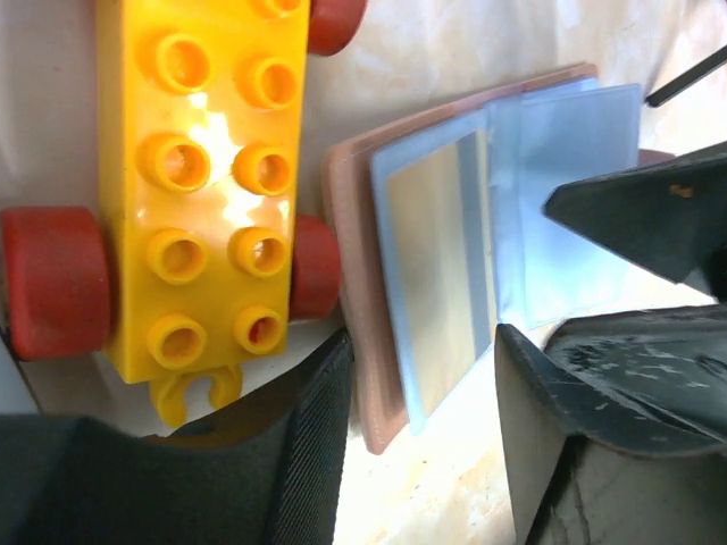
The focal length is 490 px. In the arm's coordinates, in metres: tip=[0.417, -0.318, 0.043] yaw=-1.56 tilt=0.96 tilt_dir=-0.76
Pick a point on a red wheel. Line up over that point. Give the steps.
Red wheel: pixel (56, 278)
Where the gripper would land: (417, 332)
Offset right in the image ≈ -0.089 m
Offset up in the image ≈ 0.035 m
Image right, in the arm's axes = (cos(yaw), sin(yaw)) = (cos(-1.56), sin(-1.56)) = (0.011, -1.000)
Image up, in the arm's axes = (-sin(yaw), cos(yaw)) = (1.000, 0.011)
Move = offset right × image right + offset up × image up = -0.089 × (0.011, -1.000) + 0.035 × (1.000, 0.011) = (0.034, 0.089) m
Goal = tip + move = (0.417, -0.318) + (0.034, 0.089) = (0.451, -0.229) m
Length of the move = √(0.034² + 0.089²) = 0.095 m
Lined up before moving (within 0.02 m)? 0.095 ≥ 0.02, so no
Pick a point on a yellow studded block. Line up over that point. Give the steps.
Yellow studded block: pixel (200, 59)
Where the gripper would land: (417, 332)
Offset right in the image ≈ -0.065 m
Offset up in the image ≈ 0.069 m
Image right, in the arm's axes = (cos(yaw), sin(yaw)) = (cos(-1.56), sin(-1.56)) = (0.011, -1.000)
Image up, in the arm's axes = (-sin(yaw), cos(yaw)) = (1.000, 0.011)
Move = offset right × image right + offset up × image up = -0.065 × (0.011, -1.000) + 0.069 × (1.000, 0.011) = (0.068, 0.066) m
Goal = tip + move = (0.417, -0.318) + (0.068, 0.066) = (0.485, -0.252) m
Length of the move = √(0.068² + 0.066²) = 0.095 m
Lined up before moving (within 0.02 m)? 0.095 ≥ 0.02, so no
